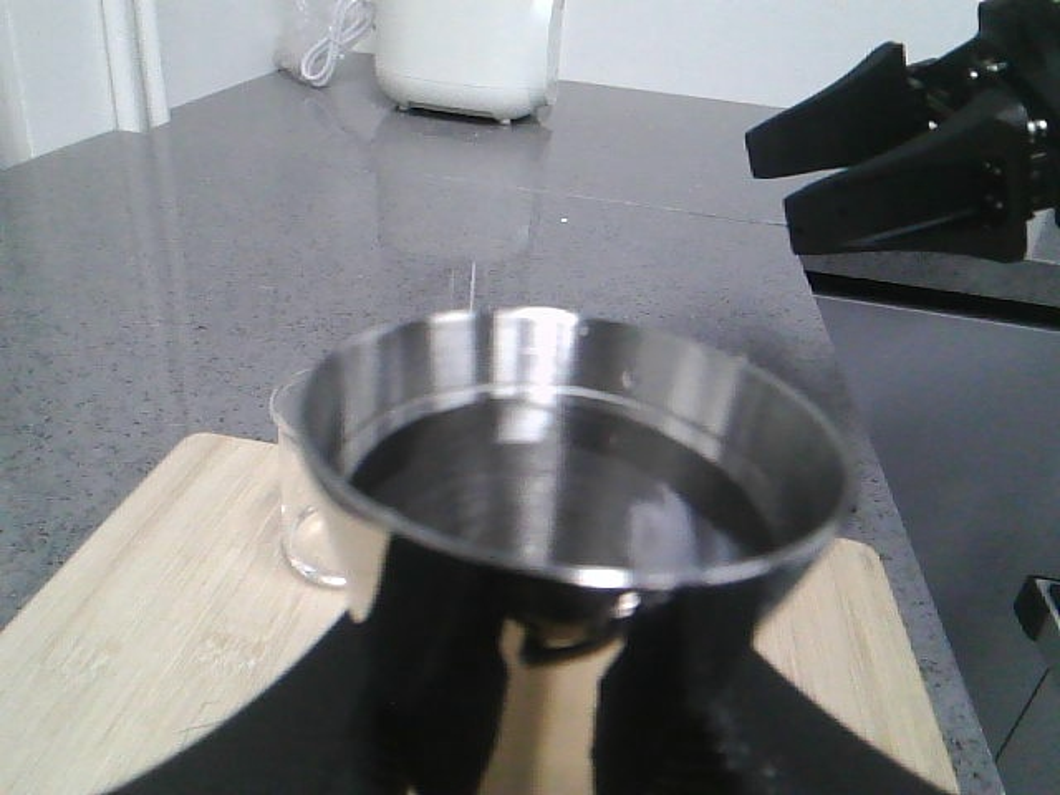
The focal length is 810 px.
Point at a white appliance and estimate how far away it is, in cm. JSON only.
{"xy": [457, 57], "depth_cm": 89.1}
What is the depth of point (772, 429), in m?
0.097
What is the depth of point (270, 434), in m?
0.370
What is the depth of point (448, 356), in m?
0.108
